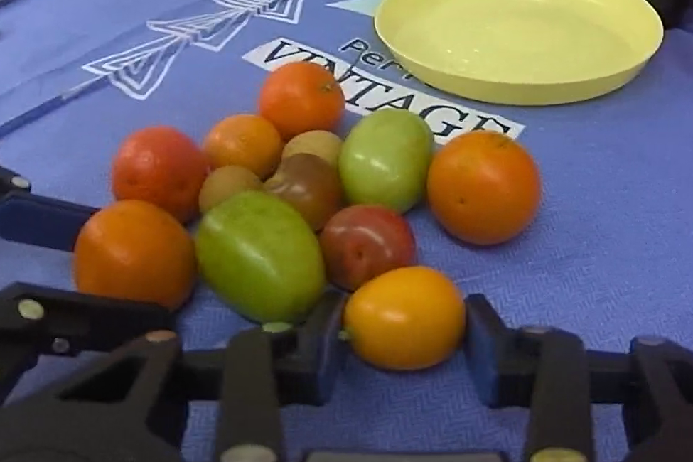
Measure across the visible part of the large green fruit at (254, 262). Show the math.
Actual span ≈ 3.8 cm
Opposite edges: (218, 296), (303, 217)
Span in pixels = √((303 - 218)² + (296 - 217)²) = 116 px
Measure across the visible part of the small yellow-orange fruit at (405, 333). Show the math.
Actual span ≈ 2.6 cm
Opposite edges: (398, 268), (410, 371)
Span in pixels = √((410 - 398)² + (371 - 268)²) = 104 px
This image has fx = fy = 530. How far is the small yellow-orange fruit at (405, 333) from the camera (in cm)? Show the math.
Distance from the camera = focal length × actual span / span in pixels = 530 × 2.6 / 104 = 13.2 cm
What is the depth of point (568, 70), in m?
0.296
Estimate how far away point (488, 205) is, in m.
0.180
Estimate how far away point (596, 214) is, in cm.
20.8
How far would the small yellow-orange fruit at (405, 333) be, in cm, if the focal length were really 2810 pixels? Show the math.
Distance from the camera = focal length × actual span / span in pixels = 2810 × 2.6 / 104 = 70.2 cm
